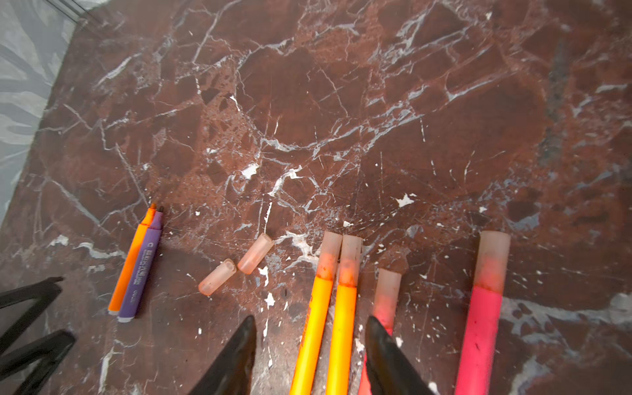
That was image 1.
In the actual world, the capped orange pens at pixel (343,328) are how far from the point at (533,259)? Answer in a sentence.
The estimated distance from the point at (533,259) to the capped orange pens at pixel (343,328) is 0.133 m.
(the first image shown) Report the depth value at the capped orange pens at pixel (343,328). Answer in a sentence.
The capped orange pens at pixel (343,328) are at a depth of 0.163 m.
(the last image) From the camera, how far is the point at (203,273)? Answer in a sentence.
Along the camera's viewing axis, the point at (203,273) is 0.233 m out.
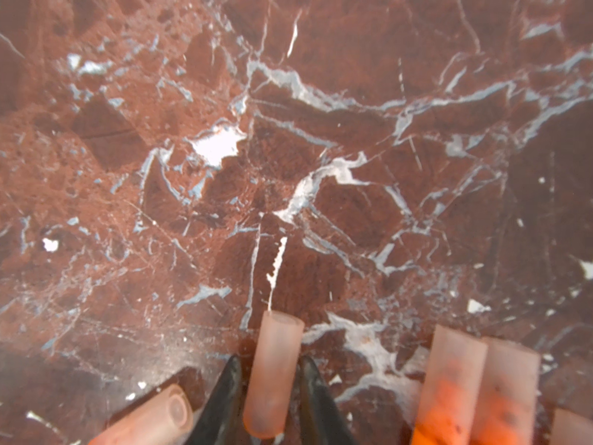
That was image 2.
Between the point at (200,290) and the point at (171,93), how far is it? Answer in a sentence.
The segment joining the point at (171,93) and the point at (200,290) has a length of 0.078 m.
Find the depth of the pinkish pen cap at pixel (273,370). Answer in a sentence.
The estimated depth of the pinkish pen cap at pixel (273,370) from the camera is 0.087 m.
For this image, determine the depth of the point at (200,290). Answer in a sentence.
The camera sees the point at (200,290) at a depth of 0.096 m.
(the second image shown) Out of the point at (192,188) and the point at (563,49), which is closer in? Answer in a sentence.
Weighing the point at (192,188) against the point at (563,49) for camera distance, the nearer is the point at (192,188).
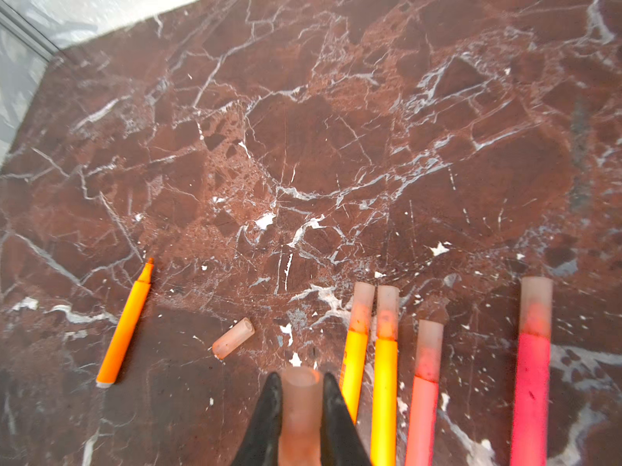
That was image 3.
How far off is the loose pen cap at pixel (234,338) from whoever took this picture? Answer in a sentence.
The loose pen cap at pixel (234,338) sits 0.222 m from the camera.
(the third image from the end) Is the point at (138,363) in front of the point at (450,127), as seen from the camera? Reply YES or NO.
NO.
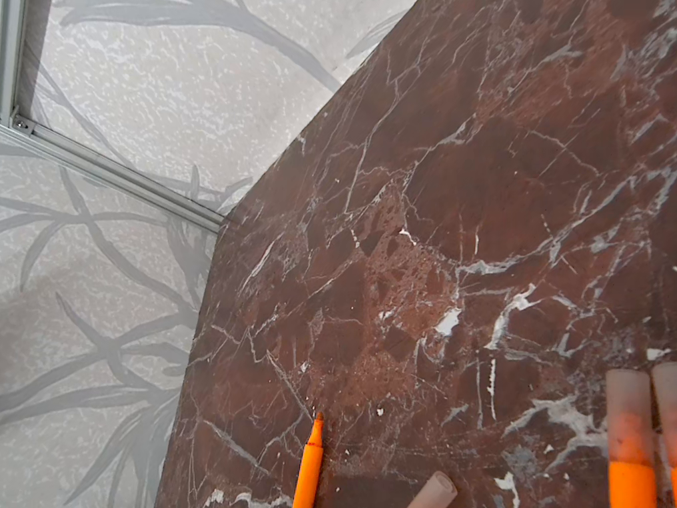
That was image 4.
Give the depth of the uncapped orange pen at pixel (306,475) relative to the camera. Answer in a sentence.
The uncapped orange pen at pixel (306,475) appears at a camera distance of 0.337 m.
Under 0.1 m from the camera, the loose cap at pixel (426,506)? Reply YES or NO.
NO.
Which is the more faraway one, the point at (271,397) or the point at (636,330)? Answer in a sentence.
From the camera's viewpoint, the farther of the point at (271,397) and the point at (636,330) is the point at (271,397).
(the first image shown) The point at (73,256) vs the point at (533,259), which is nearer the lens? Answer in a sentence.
Of the two, the point at (73,256) and the point at (533,259), the one nearest the camera is the point at (533,259).
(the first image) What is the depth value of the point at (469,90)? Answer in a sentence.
The distance between the lens and the point at (469,90) is 0.181 m.
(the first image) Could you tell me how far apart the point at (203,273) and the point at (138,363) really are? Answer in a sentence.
A string stretched from the point at (203,273) to the point at (138,363) would measure 0.117 m.
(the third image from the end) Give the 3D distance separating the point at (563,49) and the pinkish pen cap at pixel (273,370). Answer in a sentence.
The segment joining the point at (563,49) and the pinkish pen cap at pixel (273,370) has a length of 0.167 m.
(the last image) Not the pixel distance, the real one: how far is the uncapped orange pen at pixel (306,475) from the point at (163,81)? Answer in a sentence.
As the crow flies, the uncapped orange pen at pixel (306,475) to the point at (163,81) is 0.575 m.
